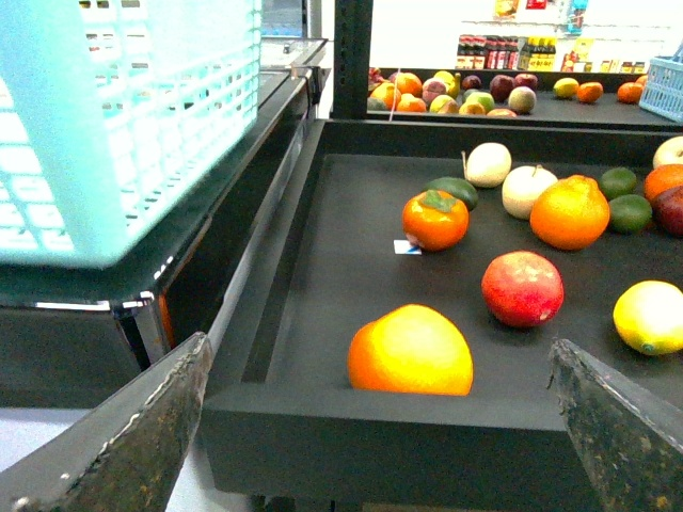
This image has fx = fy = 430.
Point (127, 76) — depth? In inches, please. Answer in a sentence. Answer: In this image, the depth of point (127, 76) is roughly 7.9 in.
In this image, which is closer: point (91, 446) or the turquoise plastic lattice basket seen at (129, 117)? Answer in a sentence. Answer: Checking point (91, 446) against the turquoise plastic lattice basket seen at (129, 117), the one with less depth is point (91, 446).
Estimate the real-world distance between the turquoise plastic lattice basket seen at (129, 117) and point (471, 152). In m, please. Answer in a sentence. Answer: The vector from the turquoise plastic lattice basket seen at (129, 117) to point (471, 152) has a length of 0.752 m.
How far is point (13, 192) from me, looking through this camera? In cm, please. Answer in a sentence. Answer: From where the picture was taken, point (13, 192) is about 17.3 cm away.
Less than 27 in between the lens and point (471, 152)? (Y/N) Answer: N
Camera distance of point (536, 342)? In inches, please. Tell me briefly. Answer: Along the camera's viewing axis, point (536, 342) is 17.0 in out.
